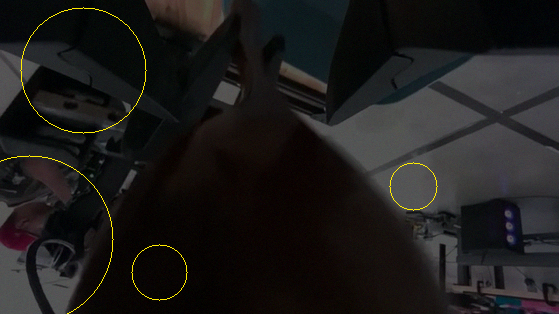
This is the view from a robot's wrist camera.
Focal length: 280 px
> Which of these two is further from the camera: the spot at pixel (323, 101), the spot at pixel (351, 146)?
The spot at pixel (351, 146) is the more distant one.
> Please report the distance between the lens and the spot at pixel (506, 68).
Maybe 140 cm.
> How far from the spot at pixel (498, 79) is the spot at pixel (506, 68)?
Around 9 cm.
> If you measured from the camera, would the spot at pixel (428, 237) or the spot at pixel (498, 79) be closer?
I'd say the spot at pixel (498, 79).
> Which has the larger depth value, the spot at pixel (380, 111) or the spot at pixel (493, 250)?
The spot at pixel (493, 250) is the farther one.
